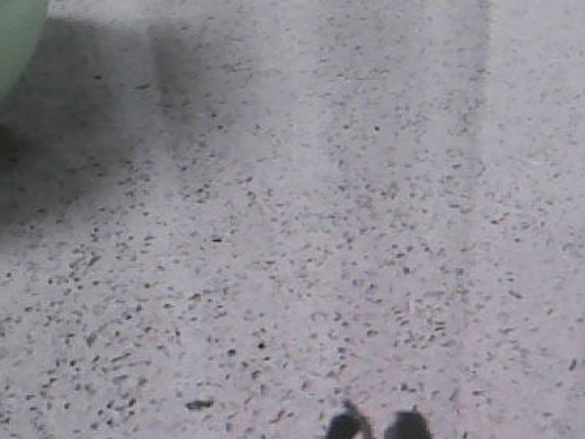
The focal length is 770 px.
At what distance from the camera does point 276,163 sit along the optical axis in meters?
0.27

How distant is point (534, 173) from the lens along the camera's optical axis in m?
0.26

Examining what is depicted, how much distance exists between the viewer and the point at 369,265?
22.0 cm

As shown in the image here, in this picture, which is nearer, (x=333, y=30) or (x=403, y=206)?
(x=403, y=206)

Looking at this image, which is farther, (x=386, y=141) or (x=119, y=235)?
(x=386, y=141)

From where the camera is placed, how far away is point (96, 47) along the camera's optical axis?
0.37 metres

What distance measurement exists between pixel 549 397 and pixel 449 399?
2.4 centimetres

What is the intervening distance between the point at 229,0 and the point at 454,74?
0.477ft

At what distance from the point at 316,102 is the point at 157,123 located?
62 millimetres

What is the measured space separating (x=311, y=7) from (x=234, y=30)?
0.05 meters

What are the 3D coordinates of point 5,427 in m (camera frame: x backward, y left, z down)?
(-0.180, 0.064, 0.047)

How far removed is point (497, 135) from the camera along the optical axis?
0.28 metres

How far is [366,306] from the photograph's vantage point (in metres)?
0.20

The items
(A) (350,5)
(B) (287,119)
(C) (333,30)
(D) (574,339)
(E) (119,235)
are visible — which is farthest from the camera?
(A) (350,5)

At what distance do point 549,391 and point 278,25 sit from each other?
0.844 ft

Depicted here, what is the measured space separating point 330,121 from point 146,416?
15.2 centimetres

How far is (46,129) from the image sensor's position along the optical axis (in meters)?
0.30

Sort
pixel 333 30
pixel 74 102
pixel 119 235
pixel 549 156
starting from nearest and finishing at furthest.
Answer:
pixel 119 235, pixel 549 156, pixel 74 102, pixel 333 30

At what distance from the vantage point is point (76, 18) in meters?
0.40

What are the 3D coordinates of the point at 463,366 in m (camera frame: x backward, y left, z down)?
(-0.184, -0.042, 0.036)

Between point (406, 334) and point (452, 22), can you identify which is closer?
point (406, 334)

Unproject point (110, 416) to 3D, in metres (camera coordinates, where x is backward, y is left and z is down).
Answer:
(-0.180, 0.041, 0.045)

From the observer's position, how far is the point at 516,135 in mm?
279
